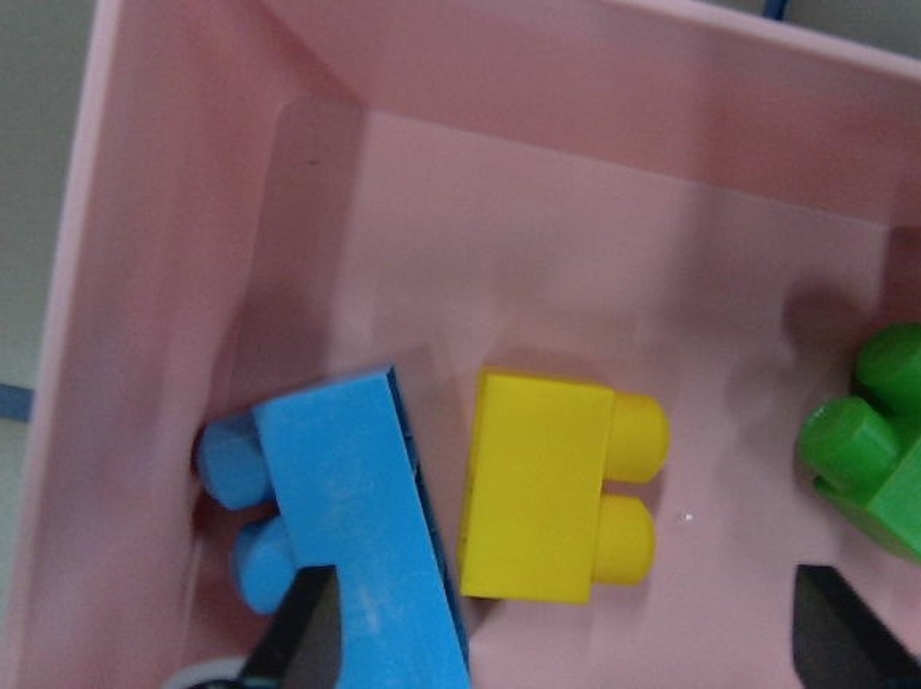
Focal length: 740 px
[INFO] fingertip-to-yellow block distance (mm): 83
